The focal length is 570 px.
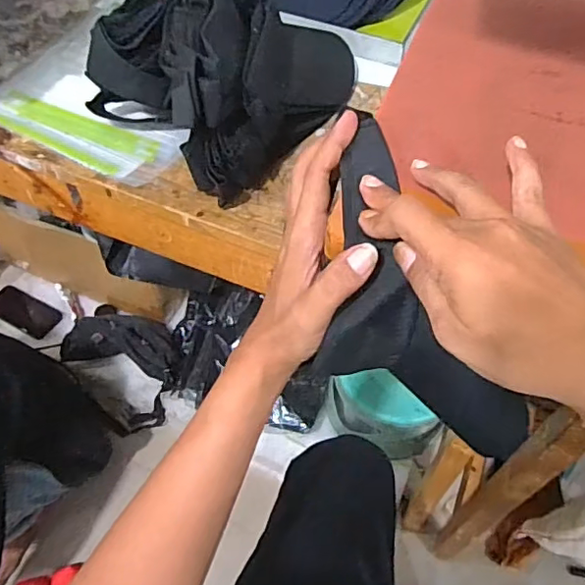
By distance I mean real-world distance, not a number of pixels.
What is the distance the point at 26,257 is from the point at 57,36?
70.4 cm

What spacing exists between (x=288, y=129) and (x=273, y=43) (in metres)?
0.08

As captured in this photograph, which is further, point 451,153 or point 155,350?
point 155,350

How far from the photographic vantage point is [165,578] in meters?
0.38

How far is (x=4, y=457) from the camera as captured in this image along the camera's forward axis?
2.739 ft

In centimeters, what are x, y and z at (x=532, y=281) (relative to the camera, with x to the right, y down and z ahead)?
(12.2, -0.6, 28.5)

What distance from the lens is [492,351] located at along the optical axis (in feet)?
0.94

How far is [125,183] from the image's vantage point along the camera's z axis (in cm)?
58.8

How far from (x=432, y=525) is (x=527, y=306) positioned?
0.95m

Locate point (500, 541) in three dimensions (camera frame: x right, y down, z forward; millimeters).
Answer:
(399, 479, 1077)

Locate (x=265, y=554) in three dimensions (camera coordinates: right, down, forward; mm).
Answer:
(-30, 294, 637)

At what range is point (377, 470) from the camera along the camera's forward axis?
679 mm

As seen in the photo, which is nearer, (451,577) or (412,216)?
(412,216)

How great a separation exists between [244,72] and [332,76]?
160 mm

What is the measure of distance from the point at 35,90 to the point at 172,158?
0.20 meters

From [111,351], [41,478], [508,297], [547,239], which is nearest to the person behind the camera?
[508,297]

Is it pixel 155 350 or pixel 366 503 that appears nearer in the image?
pixel 366 503

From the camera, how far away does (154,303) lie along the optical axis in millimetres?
1265

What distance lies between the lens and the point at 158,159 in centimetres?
61.2

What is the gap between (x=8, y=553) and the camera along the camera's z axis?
1034 millimetres

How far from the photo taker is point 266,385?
0.41m

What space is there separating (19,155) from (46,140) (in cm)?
3.2

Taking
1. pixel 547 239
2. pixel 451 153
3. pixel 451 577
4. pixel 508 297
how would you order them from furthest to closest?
pixel 451 577
pixel 451 153
pixel 547 239
pixel 508 297
